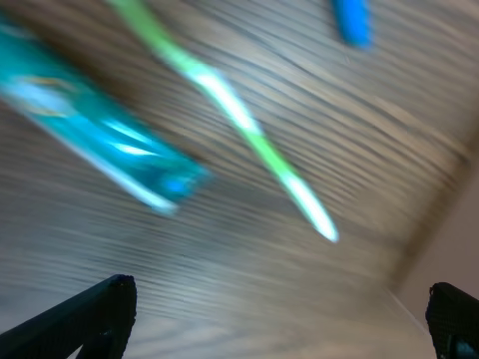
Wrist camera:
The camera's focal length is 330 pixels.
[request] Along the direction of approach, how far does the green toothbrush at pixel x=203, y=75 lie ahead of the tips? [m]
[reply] approx. 0.078m
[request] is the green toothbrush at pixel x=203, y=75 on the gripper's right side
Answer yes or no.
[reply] no
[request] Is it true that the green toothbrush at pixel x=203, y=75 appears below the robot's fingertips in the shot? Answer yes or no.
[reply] no
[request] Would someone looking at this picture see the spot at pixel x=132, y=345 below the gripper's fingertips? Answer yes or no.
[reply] yes
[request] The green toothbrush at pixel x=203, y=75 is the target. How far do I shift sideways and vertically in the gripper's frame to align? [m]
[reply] 0.034m to the left, 0.051m up
